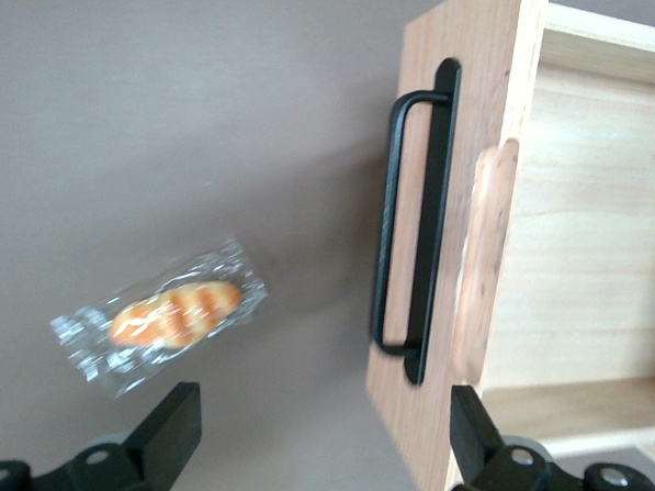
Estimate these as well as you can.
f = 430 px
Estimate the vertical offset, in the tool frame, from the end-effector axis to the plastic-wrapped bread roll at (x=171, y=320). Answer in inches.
Down 3.0 inches.
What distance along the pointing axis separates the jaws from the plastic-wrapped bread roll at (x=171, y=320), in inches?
10.0 inches.
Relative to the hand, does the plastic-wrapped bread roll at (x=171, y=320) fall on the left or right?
Left.
